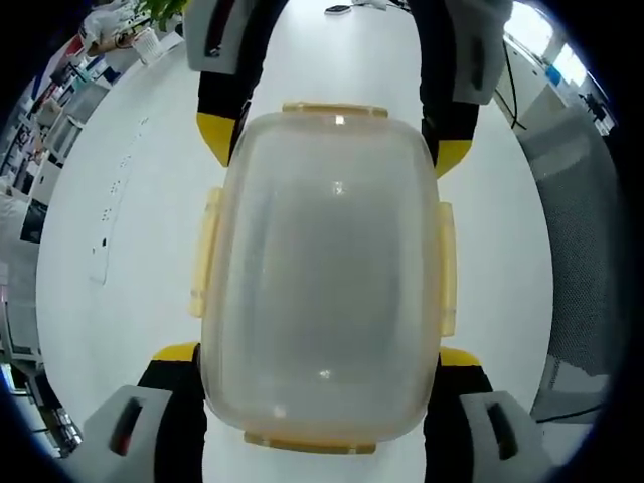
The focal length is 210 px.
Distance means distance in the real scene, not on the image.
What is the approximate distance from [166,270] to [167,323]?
0.05 metres

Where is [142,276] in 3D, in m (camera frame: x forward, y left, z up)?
(0.159, 0.178, -0.027)

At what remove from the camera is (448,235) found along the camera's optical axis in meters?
0.11

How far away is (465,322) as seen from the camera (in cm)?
14.2

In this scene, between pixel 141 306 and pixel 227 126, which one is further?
pixel 141 306

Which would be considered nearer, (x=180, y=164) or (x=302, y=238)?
(x=302, y=238)

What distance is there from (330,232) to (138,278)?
0.20 meters

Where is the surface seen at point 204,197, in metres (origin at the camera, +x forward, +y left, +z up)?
(0.173, 0.105, 0.048)

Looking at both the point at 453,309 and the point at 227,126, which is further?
the point at 453,309

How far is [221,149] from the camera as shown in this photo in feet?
0.30

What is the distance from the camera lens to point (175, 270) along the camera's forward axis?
0.16m

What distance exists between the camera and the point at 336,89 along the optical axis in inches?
7.78

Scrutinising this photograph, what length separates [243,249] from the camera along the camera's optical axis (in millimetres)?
117

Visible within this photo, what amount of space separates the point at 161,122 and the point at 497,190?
1.470ft

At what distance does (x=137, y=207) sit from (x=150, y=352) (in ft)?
0.53

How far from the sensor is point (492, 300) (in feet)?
0.47

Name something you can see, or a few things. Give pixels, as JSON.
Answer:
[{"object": "plant", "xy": [161, 9]}, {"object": "grey mesh chair", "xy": [594, 232]}, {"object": "white table", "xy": [121, 201]}, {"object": "clear plastic food container", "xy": [328, 272]}]

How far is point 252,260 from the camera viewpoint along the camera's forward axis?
0.12 metres
